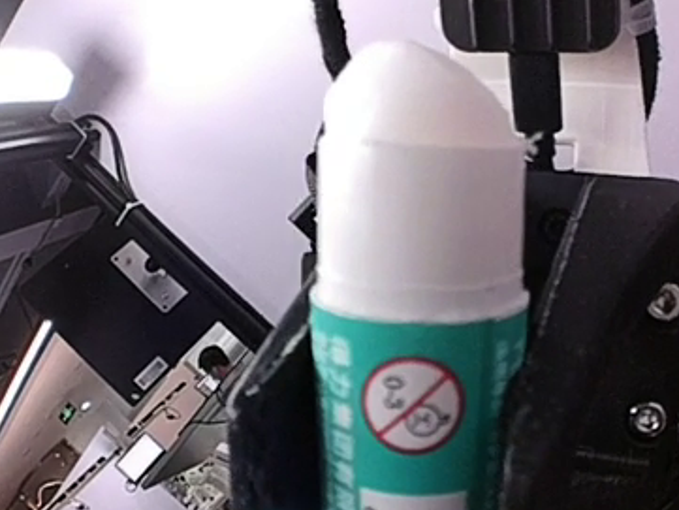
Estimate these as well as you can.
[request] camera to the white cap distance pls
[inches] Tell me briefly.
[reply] 2.2 inches from the camera.
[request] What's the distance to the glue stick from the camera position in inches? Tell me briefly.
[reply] Close to 2.3 inches.
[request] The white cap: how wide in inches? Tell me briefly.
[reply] About 0.8 inches, judging by the image.
